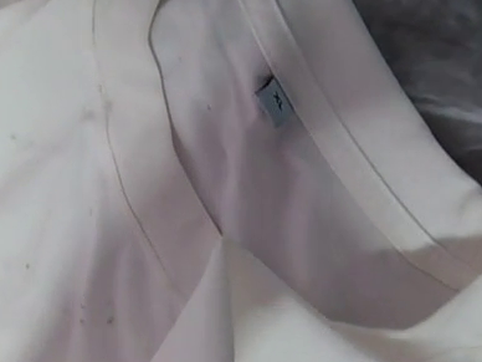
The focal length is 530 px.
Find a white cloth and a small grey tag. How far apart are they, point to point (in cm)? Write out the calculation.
White cloth: at (81, 297), depth ≈ 21.3 cm
Small grey tag: at (277, 105), depth ≈ 16.7 cm
Gap in the image plane ≈ 10.4 cm
Depth gap = 21.3 − 16.7 = 4.6 cm
Straight-line distance = √(gap in the image plane² + depth gap²) = √(10.4² + 4.6²) = 11.4 cm
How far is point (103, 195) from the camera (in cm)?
19.8
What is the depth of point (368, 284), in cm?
16.9
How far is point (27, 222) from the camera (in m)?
0.215
